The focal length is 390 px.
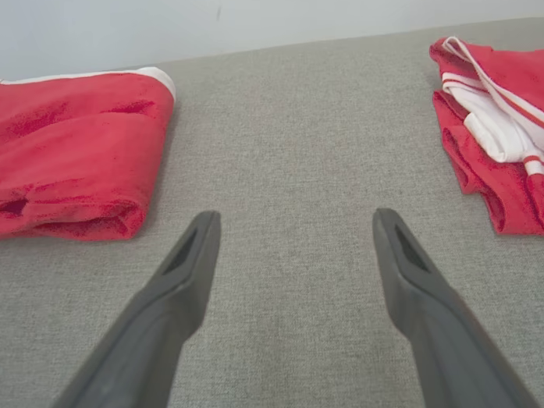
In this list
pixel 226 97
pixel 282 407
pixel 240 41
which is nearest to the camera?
pixel 282 407

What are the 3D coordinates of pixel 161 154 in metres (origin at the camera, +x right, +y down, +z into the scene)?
(-0.080, -0.036, 0.293)

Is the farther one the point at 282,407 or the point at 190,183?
the point at 190,183

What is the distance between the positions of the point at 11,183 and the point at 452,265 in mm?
256

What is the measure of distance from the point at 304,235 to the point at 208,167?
98 mm

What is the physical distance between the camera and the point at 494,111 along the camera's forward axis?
0.800ft

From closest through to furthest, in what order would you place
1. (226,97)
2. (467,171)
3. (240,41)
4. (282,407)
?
1. (282,407)
2. (467,171)
3. (226,97)
4. (240,41)

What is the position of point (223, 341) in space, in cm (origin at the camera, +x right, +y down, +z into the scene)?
(-2.4, 7.0, 19.8)

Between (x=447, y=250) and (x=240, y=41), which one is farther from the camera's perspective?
(x=240, y=41)

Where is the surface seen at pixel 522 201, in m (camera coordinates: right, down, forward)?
(0.142, -0.002, 0.203)

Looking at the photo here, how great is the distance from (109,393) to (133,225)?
189 mm

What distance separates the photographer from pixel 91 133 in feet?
0.890

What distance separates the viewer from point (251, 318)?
0.664 feet

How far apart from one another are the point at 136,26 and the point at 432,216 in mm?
561

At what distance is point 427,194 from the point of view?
23.0 cm

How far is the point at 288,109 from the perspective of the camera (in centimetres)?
32.2

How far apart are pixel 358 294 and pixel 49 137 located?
232 mm

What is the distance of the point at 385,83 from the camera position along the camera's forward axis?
1.067ft

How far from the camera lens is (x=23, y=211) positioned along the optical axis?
228 mm

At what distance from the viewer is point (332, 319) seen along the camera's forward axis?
7.61 inches

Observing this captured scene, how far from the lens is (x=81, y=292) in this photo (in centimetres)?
23.4

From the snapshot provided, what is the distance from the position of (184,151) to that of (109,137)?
0.187ft

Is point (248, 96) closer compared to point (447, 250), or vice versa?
point (447, 250)
